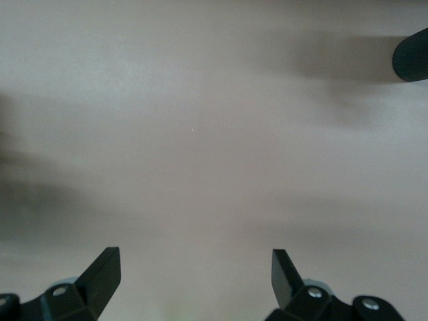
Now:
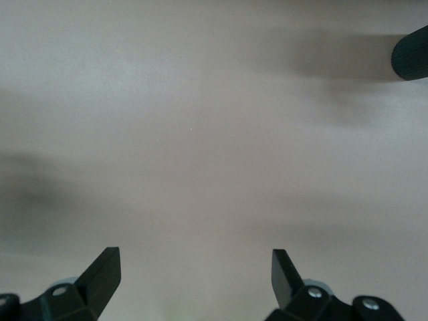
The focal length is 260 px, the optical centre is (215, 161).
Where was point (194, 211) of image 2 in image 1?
[195, 212]
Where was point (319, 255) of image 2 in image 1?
[319, 256]
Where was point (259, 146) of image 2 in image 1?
[260, 146]
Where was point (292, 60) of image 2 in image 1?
[293, 61]
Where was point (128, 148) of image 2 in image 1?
[129, 148]
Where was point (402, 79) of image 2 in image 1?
[403, 81]
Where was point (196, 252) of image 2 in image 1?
[197, 252]
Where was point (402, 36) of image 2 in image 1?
[403, 38]
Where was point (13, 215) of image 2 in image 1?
[14, 215]
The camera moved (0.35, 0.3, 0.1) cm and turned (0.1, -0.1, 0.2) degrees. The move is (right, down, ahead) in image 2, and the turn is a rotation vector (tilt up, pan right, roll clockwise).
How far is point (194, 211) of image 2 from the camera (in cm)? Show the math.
Same point in image 1: (195, 212)
Lens distortion: small
Without the rotation = (195, 212) rotated by (-0.1, 0.1, -0.2) degrees = (196, 213)
Shift in x = 196 - 194 = 2 px, too small to triangulate
Estimated depth ≈ 61.9 cm
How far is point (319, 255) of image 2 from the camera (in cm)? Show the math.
Same point in image 1: (319, 256)
Lens distortion: small
Without the rotation = (319, 256) rotated by (-0.1, 0.1, -0.2) degrees = (320, 256)
Shift in x = 320 - 319 = 1 px, too small to triangulate
Estimated depth ≈ 62.7 cm
